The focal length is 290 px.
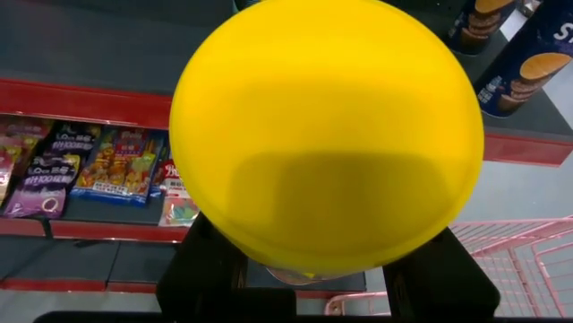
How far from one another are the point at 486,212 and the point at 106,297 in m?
1.622

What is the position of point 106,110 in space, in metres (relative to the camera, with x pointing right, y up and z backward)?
(-0.207, 0.064, -0.343)

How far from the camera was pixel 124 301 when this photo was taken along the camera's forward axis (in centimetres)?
98.4

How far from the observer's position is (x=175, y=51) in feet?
1.282

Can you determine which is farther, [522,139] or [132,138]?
[132,138]

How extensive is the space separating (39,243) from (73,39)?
0.894m

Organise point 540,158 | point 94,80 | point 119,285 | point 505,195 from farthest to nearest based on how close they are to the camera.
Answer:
point 505,195
point 119,285
point 540,158
point 94,80

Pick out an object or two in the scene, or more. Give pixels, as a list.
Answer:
- pink cart (510, 260)

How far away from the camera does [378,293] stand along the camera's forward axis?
39.90 inches

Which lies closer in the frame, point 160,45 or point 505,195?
point 160,45

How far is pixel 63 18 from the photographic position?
0.401 meters

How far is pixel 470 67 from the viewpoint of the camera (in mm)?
469

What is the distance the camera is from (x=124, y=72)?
35.2 centimetres

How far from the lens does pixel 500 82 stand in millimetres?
376

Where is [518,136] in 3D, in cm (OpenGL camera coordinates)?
(31.2, 3.9, -39.5)

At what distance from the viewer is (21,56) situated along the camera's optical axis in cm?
34.5

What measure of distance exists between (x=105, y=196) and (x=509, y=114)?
0.767 m

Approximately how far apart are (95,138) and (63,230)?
0.748ft
